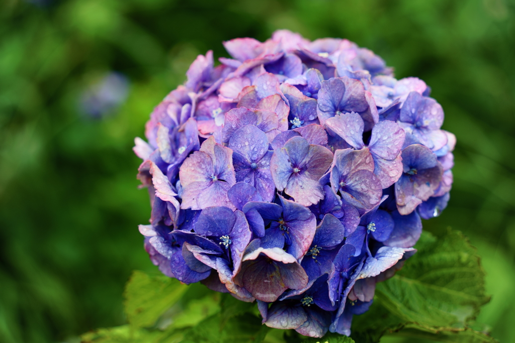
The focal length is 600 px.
The true width of the purple petal near (271, 273) is 32 mm.
To fit around the purple flower ball, the fingers should spread 148 mm.
From where the picture was taken, the purple petal near (271, 273) is about 285 mm away.
